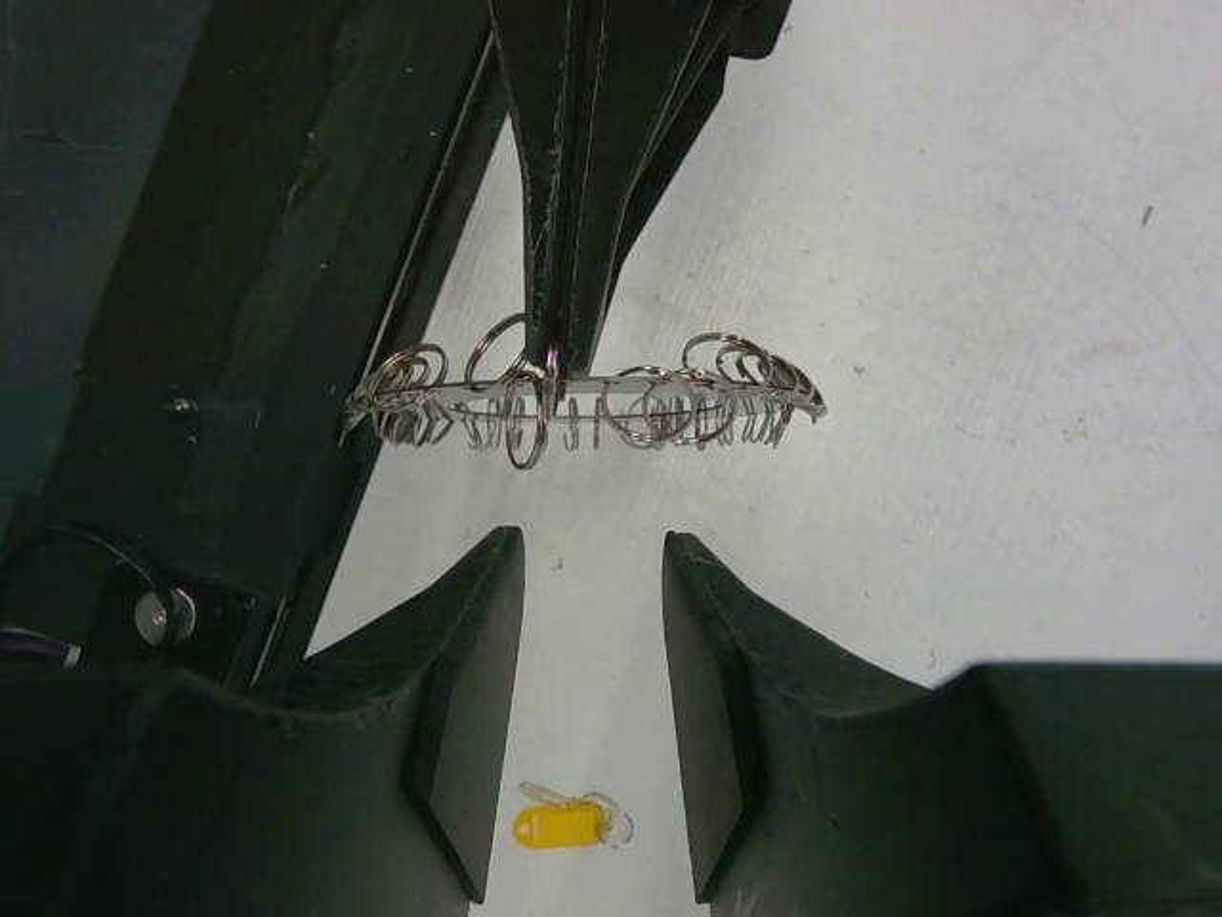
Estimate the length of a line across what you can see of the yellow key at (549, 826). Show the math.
Physical size ≈ 4.7 cm
Opposite edges: (514, 829), (603, 823)
Size in pixels = √((603 − 514)² + (829 − 823)²) = 89 px
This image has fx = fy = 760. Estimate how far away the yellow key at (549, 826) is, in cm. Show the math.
Distance from the camera = focal length × physical size ÷ size in pixels = 760 × 4.7 ÷ 89 = 40.1 cm
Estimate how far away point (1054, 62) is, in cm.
40.6
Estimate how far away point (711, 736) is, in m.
0.086
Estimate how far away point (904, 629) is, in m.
0.404
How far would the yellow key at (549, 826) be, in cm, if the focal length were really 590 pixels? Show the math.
Distance from the camera = focal length × physical size ÷ size in pixels = 590 × 4.7 ÷ 89 = 31.2 cm
